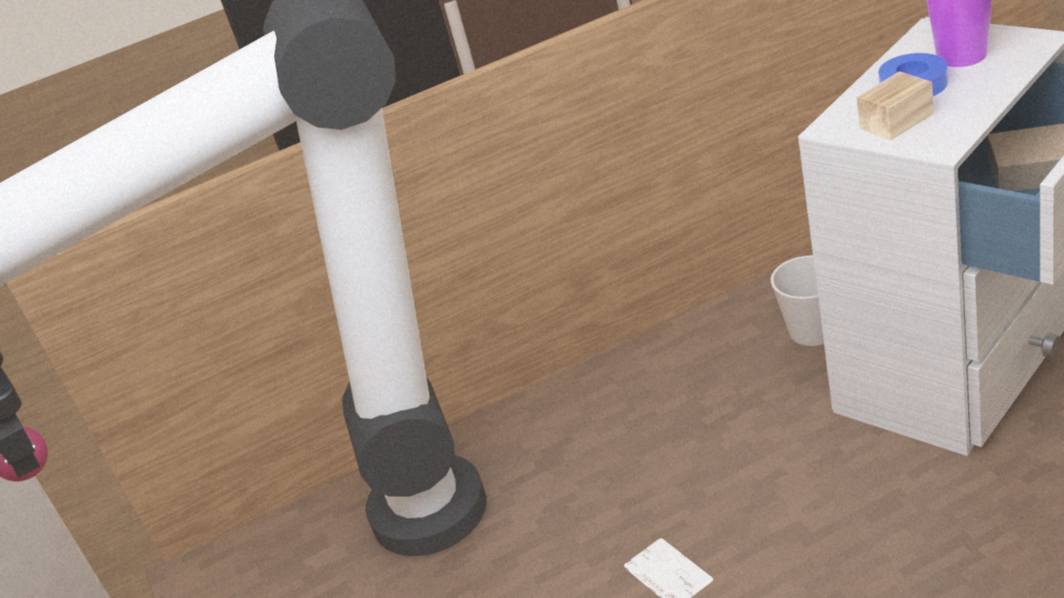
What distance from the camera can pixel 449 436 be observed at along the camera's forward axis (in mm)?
1397

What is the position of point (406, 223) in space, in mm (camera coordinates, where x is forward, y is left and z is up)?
(1796, 175, 104)

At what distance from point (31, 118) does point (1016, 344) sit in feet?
14.738

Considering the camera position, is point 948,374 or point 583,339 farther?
point 583,339

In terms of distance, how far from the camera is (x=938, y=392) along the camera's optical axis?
1.375m

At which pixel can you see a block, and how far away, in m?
(895, 105), 1.239 m

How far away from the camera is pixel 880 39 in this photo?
2.001 meters

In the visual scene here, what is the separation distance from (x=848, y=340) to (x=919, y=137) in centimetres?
26.5

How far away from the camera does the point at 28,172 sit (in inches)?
46.05

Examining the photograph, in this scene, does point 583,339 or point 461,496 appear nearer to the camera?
point 461,496

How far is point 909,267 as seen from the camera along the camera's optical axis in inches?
51.18

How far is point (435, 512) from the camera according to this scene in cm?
146.9

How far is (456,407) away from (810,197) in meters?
0.810

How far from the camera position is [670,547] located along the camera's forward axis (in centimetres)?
139.2

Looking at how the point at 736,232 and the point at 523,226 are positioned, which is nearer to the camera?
the point at 523,226

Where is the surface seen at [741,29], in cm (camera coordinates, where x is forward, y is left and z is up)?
(188.3, -30.4, 39.2)

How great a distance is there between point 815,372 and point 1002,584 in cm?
37.9

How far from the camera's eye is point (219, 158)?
118.8 cm
